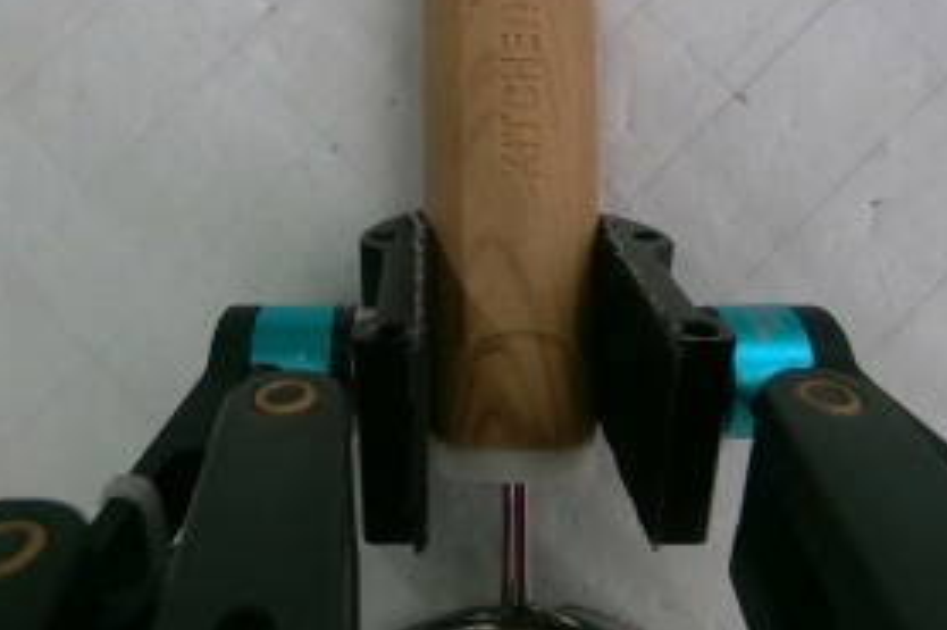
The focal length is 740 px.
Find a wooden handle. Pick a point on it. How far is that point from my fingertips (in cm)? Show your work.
Where the fingertips would meet: at (491, 294), depth ~ 11.2 cm
Wooden handle: at (509, 124), depth ~ 8.4 cm
Forward = object depth - fingertip depth = 8.4 - 11.2 = -2.8 cm
Right of the fingertips ~ 0.0 cm
Down from the fingertips ~ -2.1 cm
Distance = sqrt(forward**2 + right**2 + down**2) = sqrt((-2.8)**2 + 0.0**2 + (-2.1)**2) = 3.5 cm
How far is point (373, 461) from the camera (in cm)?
6.7
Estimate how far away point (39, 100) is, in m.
0.114
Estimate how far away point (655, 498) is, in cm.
6.9
